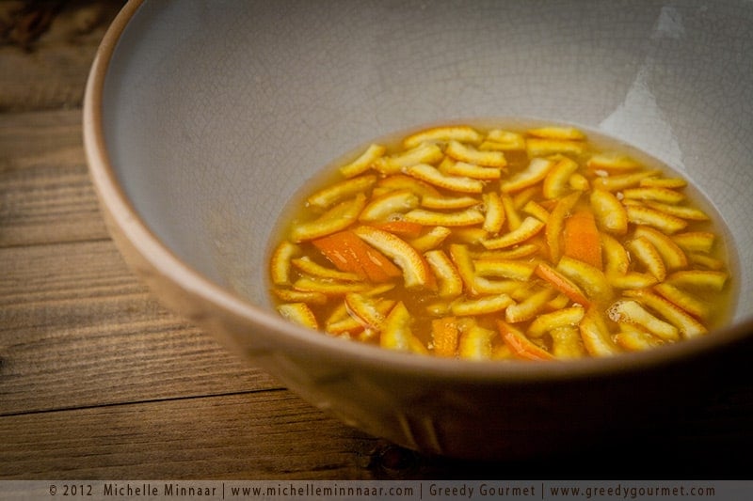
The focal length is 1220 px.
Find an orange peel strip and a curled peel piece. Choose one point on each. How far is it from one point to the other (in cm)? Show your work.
Orange peel strip: at (357, 257), depth ≈ 44.9 cm
Curled peel piece: at (670, 313), depth ≈ 42.1 cm
Gap in the image plane ≈ 11.0 cm
Depth gap = 44.9 - 42.1 = 2.8 cm
Distance = √(gap in the image plane² + depth gap²) = √(11.0² + 2.8²) = 11.4 cm
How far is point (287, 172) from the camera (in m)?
0.49
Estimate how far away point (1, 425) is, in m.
0.41
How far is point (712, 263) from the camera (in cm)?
44.5
